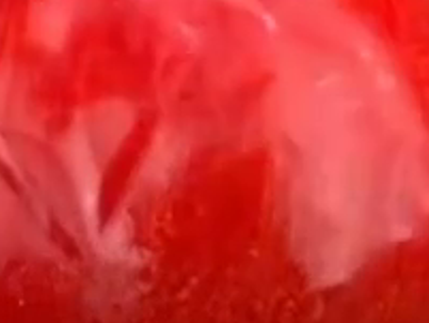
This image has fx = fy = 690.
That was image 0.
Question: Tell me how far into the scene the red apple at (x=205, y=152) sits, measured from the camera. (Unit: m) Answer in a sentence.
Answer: The depth is 0.066 m.

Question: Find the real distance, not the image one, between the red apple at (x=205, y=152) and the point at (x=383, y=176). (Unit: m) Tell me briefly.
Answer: ~0.018 m

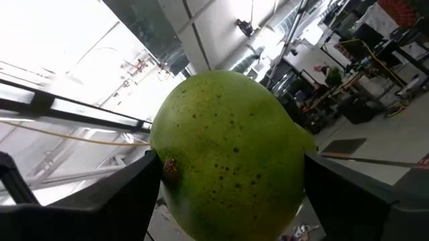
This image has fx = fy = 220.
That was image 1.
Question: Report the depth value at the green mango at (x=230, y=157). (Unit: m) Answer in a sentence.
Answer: I'd say 0.085 m.

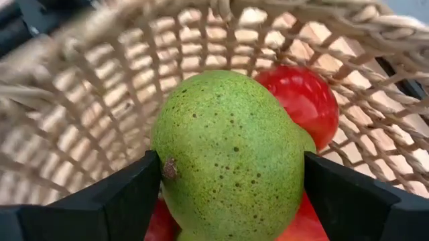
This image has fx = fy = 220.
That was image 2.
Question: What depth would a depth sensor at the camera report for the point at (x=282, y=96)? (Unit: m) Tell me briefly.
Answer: Estimated at 0.158 m.

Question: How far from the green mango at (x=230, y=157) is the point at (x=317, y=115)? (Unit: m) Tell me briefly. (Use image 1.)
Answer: ~4.942 m

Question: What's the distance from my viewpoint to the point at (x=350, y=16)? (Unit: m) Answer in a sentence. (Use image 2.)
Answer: It's roughly 0.114 m from the lens.

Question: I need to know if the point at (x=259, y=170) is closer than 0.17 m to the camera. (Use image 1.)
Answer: Yep

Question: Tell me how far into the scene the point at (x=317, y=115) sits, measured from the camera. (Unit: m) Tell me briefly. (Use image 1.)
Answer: Approximately 4.517 m.

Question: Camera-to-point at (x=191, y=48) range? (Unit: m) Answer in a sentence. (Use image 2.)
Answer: It's roughly 0.189 m from the lens.

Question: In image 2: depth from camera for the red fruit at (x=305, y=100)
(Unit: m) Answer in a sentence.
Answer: That's 0.155 m.

